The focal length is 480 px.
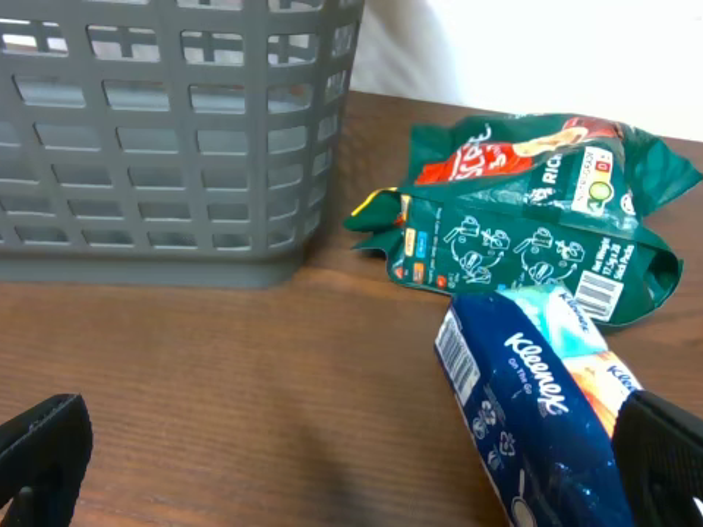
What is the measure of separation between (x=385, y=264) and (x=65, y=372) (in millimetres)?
213

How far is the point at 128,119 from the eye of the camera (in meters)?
0.221

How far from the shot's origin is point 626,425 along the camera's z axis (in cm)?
8.9

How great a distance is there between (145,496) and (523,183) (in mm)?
259

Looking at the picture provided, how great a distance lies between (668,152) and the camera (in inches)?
14.60

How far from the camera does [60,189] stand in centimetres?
24.8

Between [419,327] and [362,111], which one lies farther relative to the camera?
[362,111]

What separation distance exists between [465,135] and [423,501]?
12.20 inches

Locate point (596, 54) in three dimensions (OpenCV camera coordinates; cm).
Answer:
(27.9, -23.7, 53.1)

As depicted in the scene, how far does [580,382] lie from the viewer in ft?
0.714

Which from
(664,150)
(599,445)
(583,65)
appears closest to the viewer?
(599,445)

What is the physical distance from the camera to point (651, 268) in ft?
0.915

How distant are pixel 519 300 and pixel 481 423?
0.220ft

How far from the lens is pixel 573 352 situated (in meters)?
0.231

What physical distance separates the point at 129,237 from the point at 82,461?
215mm

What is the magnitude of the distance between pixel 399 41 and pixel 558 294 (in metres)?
0.411

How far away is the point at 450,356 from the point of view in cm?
26.5

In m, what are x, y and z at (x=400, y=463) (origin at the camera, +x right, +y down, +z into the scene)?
(0.025, 0.101, 0.241)

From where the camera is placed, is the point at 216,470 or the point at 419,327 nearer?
the point at 216,470

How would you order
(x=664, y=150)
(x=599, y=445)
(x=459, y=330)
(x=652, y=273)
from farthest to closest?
(x=664, y=150)
(x=652, y=273)
(x=459, y=330)
(x=599, y=445)

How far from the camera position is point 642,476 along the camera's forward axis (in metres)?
0.086

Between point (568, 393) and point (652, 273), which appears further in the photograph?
point (652, 273)

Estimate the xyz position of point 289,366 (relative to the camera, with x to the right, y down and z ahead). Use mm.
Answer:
(-36, 60, 279)
